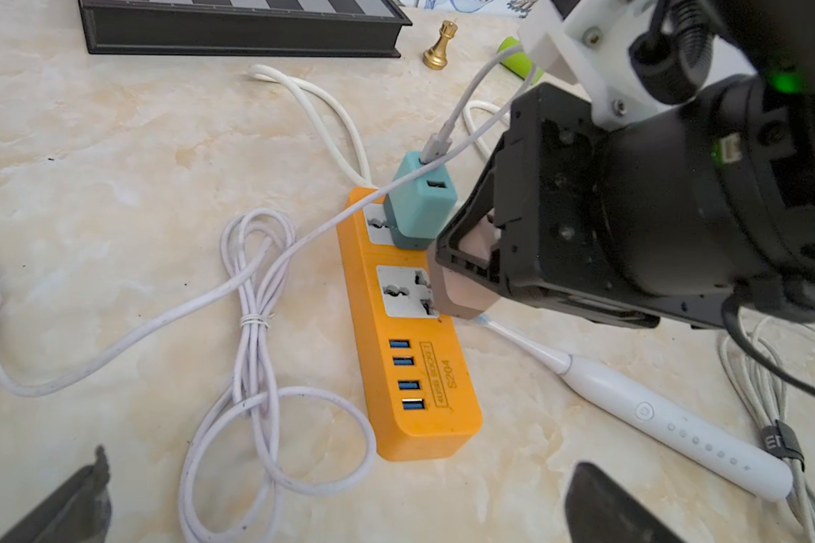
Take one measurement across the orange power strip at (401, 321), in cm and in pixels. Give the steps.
Real span ≈ 14.4 cm
Edges: (371, 205), (436, 457)
Span in the image = √((436 - 371)² + (457 - 205)²) = 260 px
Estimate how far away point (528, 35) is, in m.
0.202
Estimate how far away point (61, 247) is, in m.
0.265
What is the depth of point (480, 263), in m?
0.205
